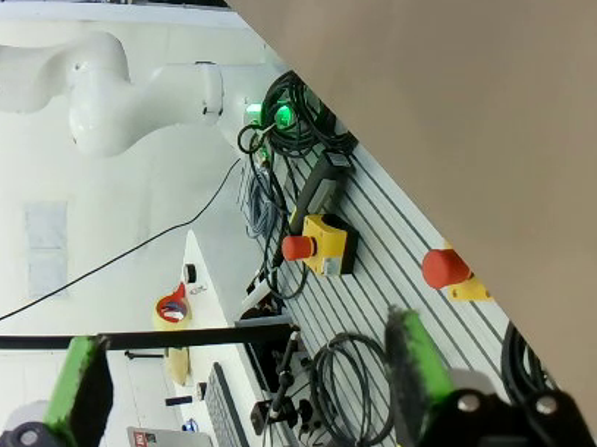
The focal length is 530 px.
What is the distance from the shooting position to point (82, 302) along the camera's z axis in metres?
1.499

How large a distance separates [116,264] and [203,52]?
2.196 feet

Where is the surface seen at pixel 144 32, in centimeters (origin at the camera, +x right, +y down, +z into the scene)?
(-33.0, -41.3, 107.1)

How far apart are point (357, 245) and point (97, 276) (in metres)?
0.937

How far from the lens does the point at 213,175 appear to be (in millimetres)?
1364

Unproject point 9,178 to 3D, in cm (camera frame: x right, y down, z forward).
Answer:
(-71.0, -10.7, 117.8)

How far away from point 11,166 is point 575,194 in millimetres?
1221

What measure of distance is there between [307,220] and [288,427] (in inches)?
15.08

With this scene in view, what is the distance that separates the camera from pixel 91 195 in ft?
4.221

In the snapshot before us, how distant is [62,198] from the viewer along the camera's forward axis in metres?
1.262

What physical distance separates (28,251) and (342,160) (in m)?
0.977

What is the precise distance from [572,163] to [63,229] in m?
1.276

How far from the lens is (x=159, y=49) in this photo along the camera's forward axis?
1.101 metres

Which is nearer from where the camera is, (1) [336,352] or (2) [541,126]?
(2) [541,126]

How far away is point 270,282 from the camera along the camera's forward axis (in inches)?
41.47

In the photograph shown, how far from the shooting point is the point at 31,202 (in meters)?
1.241

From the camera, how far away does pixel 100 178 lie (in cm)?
126.4

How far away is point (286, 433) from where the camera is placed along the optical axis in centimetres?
90.8

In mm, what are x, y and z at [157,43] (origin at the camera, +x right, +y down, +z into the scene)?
(-304, -394, 1091)
